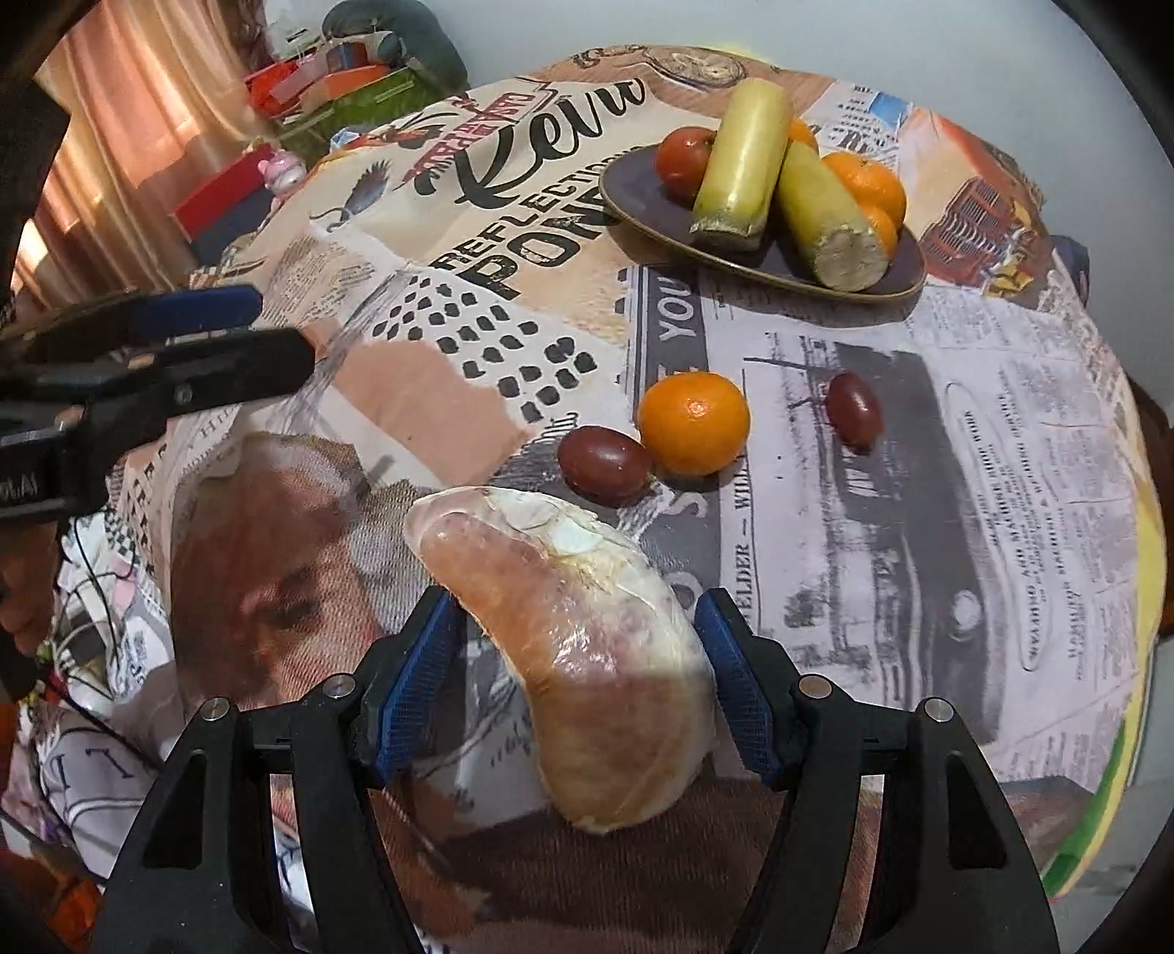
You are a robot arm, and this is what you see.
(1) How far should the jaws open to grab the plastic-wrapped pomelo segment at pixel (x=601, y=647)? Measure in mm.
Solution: 42 millimetres
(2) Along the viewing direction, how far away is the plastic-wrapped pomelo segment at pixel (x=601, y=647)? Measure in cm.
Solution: 9.7 centimetres
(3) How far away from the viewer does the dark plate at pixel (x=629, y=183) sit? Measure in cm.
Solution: 22.1 centimetres
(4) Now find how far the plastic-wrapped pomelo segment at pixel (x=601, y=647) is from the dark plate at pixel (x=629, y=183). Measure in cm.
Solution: 24.7 centimetres
